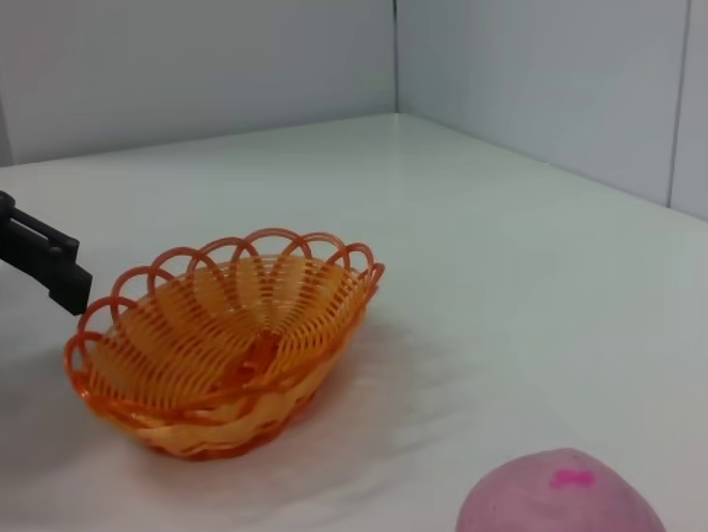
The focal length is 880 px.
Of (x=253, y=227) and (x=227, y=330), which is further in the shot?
(x=253, y=227)

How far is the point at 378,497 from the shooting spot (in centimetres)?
34.2

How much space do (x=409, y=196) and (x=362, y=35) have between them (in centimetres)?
30.9

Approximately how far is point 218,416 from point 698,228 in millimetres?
398

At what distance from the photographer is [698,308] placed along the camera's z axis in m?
0.486

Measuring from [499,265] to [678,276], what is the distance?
4.17 inches

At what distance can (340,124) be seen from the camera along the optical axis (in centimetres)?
92.6

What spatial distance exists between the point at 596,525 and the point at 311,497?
0.126 m

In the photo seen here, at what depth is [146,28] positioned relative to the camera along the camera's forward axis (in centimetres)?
83.2

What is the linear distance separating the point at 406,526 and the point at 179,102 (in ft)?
2.071

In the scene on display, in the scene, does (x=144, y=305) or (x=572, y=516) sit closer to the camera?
(x=572, y=516)

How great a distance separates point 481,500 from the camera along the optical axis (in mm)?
275

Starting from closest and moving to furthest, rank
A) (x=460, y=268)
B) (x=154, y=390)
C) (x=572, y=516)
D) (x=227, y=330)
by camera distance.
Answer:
(x=572, y=516)
(x=154, y=390)
(x=227, y=330)
(x=460, y=268)

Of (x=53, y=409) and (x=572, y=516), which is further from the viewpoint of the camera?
(x=53, y=409)

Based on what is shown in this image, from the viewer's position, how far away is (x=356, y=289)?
0.426 m

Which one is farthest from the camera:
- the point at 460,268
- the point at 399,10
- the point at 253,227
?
the point at 399,10

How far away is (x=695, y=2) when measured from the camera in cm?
58.2

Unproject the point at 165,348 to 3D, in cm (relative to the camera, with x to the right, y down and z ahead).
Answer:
(-8.8, 3.8, 41.7)

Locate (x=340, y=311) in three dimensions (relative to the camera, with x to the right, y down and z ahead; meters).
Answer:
(-0.006, 0.022, 0.420)

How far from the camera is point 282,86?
910 millimetres

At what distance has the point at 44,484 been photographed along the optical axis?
0.359 m

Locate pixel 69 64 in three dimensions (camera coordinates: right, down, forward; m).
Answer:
(-0.262, -0.186, 0.815)

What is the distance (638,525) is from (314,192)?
484mm
